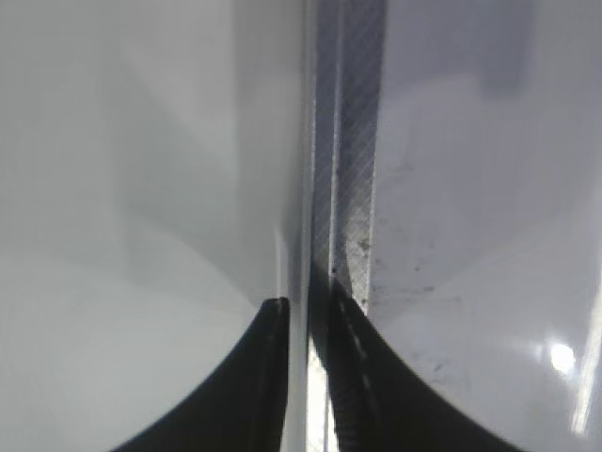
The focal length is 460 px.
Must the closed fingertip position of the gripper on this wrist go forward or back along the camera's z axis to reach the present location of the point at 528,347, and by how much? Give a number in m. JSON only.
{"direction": "forward", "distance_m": 0.025}

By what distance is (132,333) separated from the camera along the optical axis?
0.132m

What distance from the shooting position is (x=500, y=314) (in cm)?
14.1

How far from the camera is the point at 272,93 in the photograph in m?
0.117

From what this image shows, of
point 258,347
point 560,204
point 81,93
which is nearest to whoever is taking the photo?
point 258,347

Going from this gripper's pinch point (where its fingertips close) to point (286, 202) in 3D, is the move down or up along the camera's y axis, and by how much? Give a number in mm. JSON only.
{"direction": "up", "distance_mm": 37}

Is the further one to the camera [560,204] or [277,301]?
[560,204]

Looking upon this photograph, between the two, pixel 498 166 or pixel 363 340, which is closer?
pixel 363 340

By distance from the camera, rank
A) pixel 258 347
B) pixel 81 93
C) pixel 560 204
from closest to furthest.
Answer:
pixel 258 347 < pixel 81 93 < pixel 560 204

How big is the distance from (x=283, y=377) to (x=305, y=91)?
0.226 ft

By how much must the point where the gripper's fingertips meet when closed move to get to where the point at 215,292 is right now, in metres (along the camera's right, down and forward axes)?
(-0.027, -0.012, 0.012)

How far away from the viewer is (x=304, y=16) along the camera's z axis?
112 mm

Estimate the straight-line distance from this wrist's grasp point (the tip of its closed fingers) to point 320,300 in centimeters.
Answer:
1.5

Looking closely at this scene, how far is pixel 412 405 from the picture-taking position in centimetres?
7.3

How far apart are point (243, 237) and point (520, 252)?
0.081 meters

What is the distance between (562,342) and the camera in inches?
5.75

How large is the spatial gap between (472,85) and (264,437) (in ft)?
0.329

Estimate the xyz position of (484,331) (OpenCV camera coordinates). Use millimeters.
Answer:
(56, 37, 142)

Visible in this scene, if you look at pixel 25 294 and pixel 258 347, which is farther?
pixel 25 294

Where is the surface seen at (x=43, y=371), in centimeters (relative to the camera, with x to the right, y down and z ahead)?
(-7.3, 4.5, 13.2)

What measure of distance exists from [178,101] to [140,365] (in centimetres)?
7.7

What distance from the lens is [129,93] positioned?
112mm

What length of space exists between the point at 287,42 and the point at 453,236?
70 mm

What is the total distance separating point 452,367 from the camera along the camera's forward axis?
0.144m

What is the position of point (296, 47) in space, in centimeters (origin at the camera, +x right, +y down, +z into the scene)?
(-0.1, -4.0, 11.4)

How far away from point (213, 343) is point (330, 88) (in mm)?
80

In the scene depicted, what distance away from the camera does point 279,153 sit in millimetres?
121
